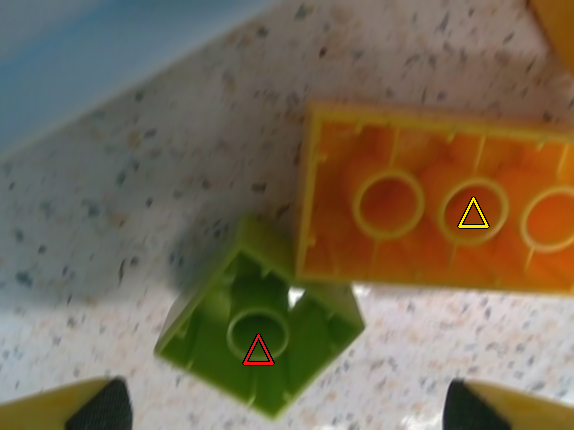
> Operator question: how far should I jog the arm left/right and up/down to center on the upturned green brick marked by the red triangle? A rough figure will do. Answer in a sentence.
In the wrist camera view, aligning the jaws with the upturned green brick marked by the red triangle takes a move of 1 cm to the left and 1 cm up.
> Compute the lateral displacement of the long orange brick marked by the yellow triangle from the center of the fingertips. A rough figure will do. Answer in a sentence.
For the fingers to line up with the long orange brick marked by the yellow triangle, the hand should shift 4 cm to the right.
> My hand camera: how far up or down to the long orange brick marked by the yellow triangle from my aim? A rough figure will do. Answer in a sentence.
The TCP, moving up or down in the tool frame to center on the long orange brick marked by the yellow triangle, needs to go 4 cm up.
